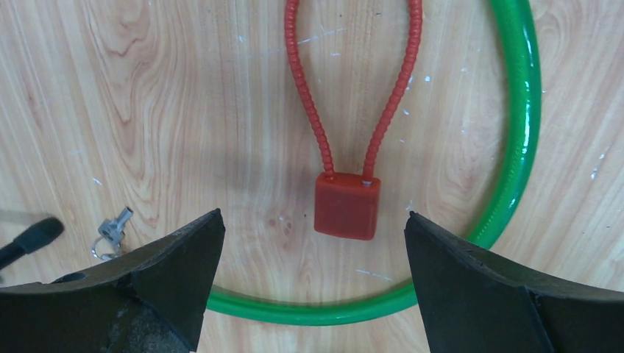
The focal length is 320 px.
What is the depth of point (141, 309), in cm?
7.7
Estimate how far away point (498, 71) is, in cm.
14.0
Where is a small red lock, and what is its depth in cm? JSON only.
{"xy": [347, 198], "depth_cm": 16.3}
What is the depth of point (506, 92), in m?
0.143
